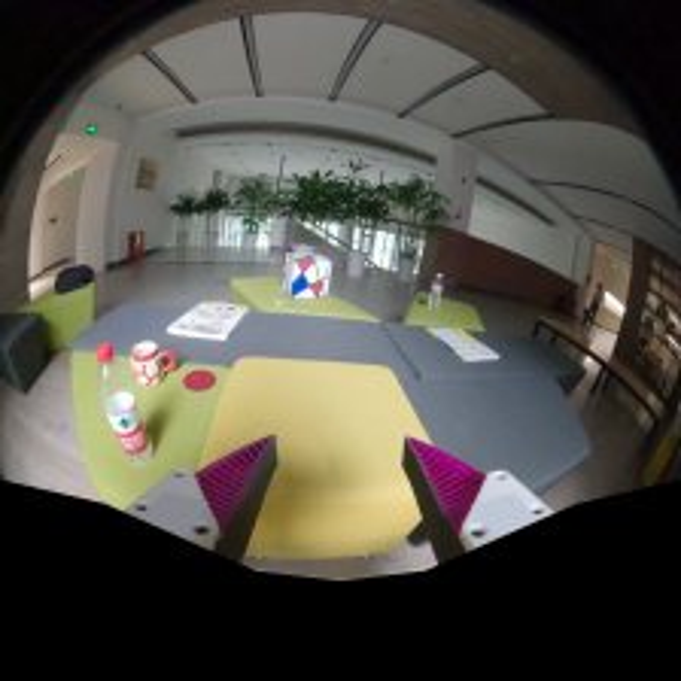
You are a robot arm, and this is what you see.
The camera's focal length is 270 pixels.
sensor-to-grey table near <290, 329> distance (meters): 1.01
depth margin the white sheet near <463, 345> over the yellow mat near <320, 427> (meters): 0.61
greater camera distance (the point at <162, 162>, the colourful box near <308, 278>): point at <162, 162>
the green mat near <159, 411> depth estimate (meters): 0.48
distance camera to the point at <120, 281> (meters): 2.73
